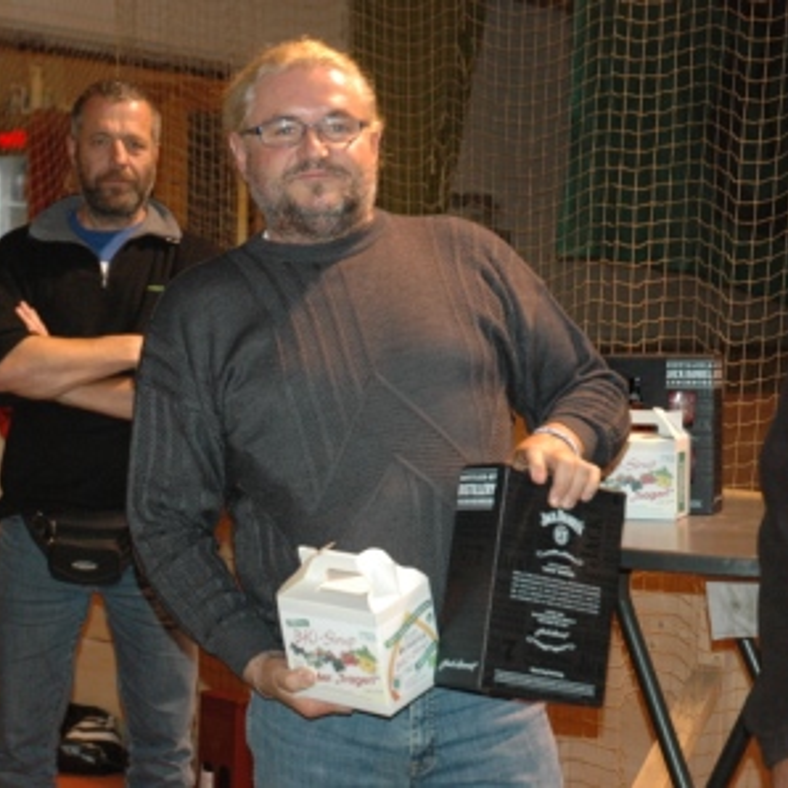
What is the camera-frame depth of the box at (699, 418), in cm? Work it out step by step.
Edges: (693, 355), (693, 514)
Actual size across the view ≈ 28.5 cm
Apparent size = 514 - 355 = 159 px
Focal length ≈ 1970 px
Distance = focal length × actual size / apparent size = 1970 × 28.5 / 159 = 353.1 cm
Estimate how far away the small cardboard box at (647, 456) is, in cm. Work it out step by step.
Edges: (653, 407), (653, 520)
Actual size across the view ≈ 19.5 cm
Apparent size = 520 - 407 = 113 px
Distance = focal length × actual size / apparent size = 1970 × 19.5 / 113 = 340.0 cm
